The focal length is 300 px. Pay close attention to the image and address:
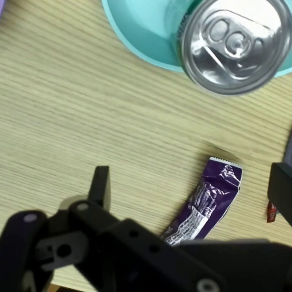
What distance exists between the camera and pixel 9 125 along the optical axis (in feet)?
0.898

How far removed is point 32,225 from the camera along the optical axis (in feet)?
0.330

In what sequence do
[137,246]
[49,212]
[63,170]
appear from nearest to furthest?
[137,246] → [63,170] → [49,212]

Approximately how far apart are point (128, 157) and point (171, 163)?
0.045 meters

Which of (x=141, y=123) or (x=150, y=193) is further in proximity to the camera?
(x=150, y=193)

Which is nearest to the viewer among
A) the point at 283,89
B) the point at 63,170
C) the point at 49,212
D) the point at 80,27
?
the point at 80,27

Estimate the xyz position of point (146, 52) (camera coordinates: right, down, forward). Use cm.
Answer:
(0.0, -7.1, 22.4)

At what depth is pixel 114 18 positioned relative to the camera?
0.691ft

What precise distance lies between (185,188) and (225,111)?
92 millimetres

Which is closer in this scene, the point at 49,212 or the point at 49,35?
the point at 49,35

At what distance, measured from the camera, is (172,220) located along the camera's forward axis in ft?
1.104

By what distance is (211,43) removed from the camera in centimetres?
14.5

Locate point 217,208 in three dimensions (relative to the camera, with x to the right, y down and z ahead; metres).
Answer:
(0.071, 0.062, 0.297)

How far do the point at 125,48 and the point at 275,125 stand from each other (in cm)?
16.0

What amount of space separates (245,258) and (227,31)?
0.340ft

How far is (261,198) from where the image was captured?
1.080 feet

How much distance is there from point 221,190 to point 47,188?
0.178 m

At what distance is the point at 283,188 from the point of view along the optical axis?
14.7cm

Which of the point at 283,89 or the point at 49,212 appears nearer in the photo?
the point at 283,89

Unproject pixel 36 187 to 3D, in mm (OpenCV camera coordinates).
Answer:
(-116, 43, 306)

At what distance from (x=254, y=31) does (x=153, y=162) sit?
179mm

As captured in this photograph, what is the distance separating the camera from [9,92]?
0.852 feet

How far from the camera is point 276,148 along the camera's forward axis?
301 millimetres
